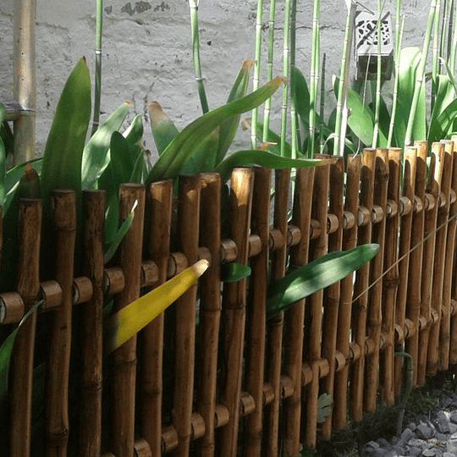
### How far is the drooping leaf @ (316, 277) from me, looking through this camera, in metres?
2.56 metres.

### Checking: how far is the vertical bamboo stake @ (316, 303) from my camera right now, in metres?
2.74 metres.

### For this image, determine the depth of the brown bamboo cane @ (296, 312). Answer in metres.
2.69 metres.

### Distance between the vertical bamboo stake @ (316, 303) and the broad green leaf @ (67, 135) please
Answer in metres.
0.78 metres.

